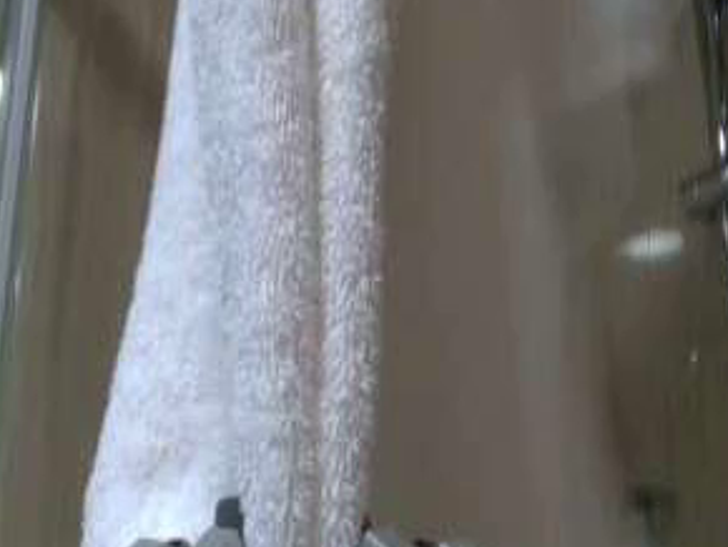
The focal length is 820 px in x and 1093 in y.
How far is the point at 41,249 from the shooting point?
869mm

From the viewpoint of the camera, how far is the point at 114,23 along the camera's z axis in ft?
3.232

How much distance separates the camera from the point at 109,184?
0.937m

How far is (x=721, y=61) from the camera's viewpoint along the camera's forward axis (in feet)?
3.220

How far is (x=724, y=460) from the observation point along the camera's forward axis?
3.137 ft

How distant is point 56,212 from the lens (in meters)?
0.889

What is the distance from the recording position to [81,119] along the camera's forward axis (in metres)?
0.941

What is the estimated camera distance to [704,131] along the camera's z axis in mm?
995
